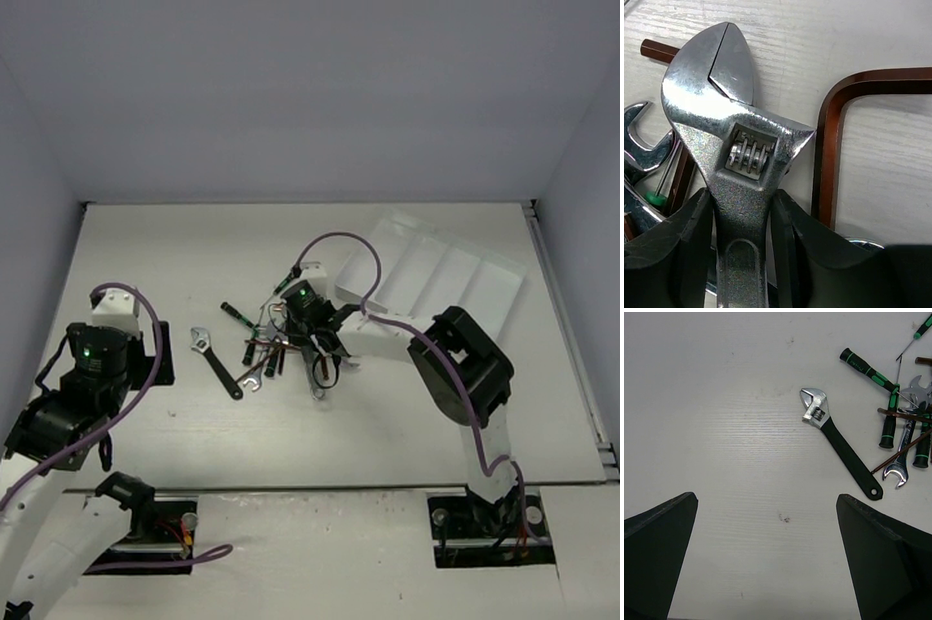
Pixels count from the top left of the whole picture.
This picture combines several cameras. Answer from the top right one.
[INFO] the white table at column 826, row 7 depth from viewpoint: 14 cm.
[INFO] the dark reddish-brown l-shaped hex key at column 873, row 88 camera distance: 14 cm.
[INFO] camera-to-large silver adjustable wrench at column 723, row 111 distance: 13 cm.
[INFO] estimated depth of the spot at column 930, row 88: 13 cm.
[INFO] distance camera to the spot at column 782, row 166: 13 cm.
[INFO] camera-to-spot at column 875, row 131 distance: 15 cm.
[INFO] sensor-to-spot at column 648, row 29 distance: 14 cm.
